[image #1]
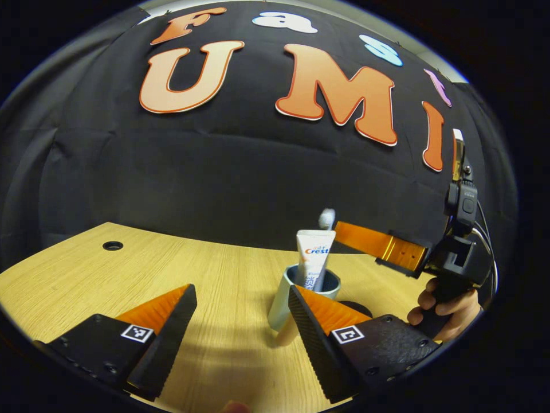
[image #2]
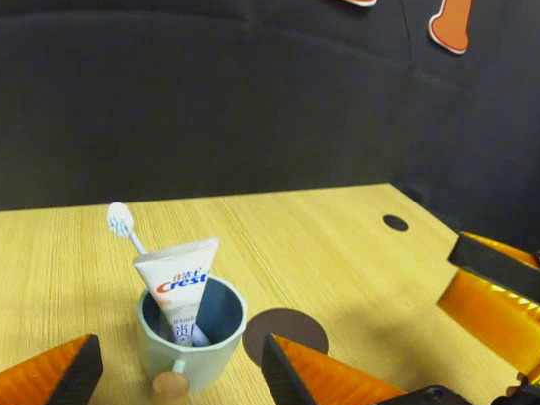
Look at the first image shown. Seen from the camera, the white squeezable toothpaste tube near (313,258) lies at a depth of 7.7 inches.
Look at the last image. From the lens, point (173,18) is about 11.9 inches away.
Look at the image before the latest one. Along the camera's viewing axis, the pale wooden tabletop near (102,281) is 8.0 inches out.
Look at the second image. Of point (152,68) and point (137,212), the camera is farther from point (137,212).
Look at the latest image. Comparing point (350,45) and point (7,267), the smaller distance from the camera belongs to point (7,267).
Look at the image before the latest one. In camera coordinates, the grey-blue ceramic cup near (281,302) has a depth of 8.7 inches.
